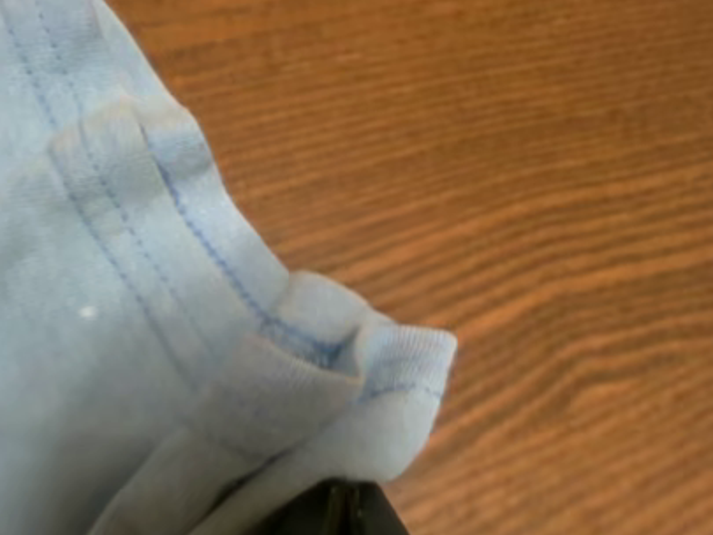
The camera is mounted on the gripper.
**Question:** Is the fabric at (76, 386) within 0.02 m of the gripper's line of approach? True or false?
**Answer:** False

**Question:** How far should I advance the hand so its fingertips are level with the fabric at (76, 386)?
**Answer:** 0.4 in

